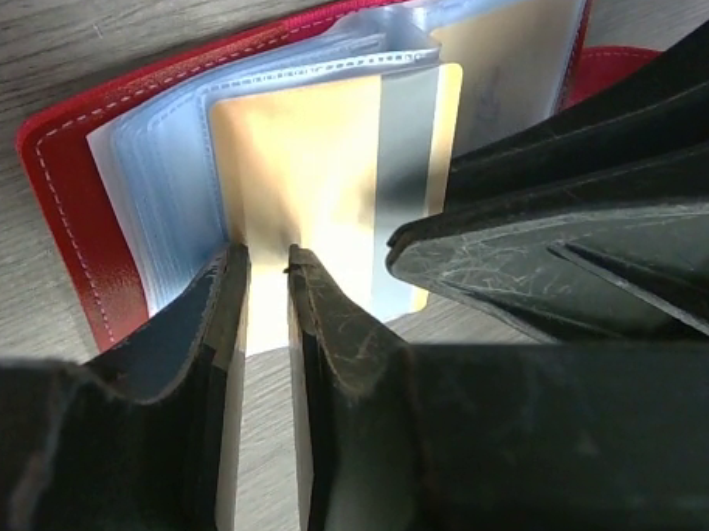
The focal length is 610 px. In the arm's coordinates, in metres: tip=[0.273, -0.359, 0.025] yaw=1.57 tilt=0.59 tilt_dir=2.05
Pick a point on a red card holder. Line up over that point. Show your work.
Red card holder: pixel (51, 143)
Where the gripper would land: (265, 253)
Offset right in the image: about -0.042 m
Offset up in the image: about 0.040 m
Image right, in the arm's axes = (cos(yaw), sin(yaw)) = (cos(1.57), sin(1.57)) = (0.001, 1.000)
Image up, in the arm's axes = (-sin(yaw), cos(yaw)) = (-1.000, 0.001)
Move = offset right * image right + offset up * image up = -0.042 * (0.001, 1.000) + 0.040 * (-1.000, 0.001) = (-0.040, -0.042) m
New position = tip + move = (0.273, -0.359) + (-0.040, -0.042) = (0.233, -0.401) m
Distance to move = sqrt((-0.040)^2 + (-0.042)^2) = 0.058 m
Already lined up (within 0.02 m)? 0.058 >= 0.02, so no
